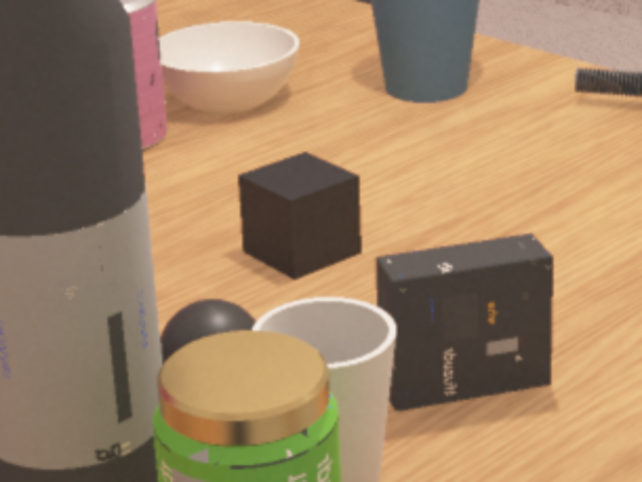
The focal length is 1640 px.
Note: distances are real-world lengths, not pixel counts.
How much distance lies between pixel x=179, y=360 and pixel x=384, y=28, point to point? Round it.

60 centimeters.

How much distance lies between the cup at x=426, y=19 and the bottle at x=45, y=209, point to point? Round it.

57 centimeters.

How much distance lies between pixel x=133, y=377 and pixel x=407, y=121, point to point? Round it.

51 centimeters.

How much distance lies between pixel x=480, y=287 and pixel x=348, y=276, point to point? Round it.

17 centimeters.

So is the bottle at x=45, y=209 further from the camera than 39 centimeters, would you say?

Yes.

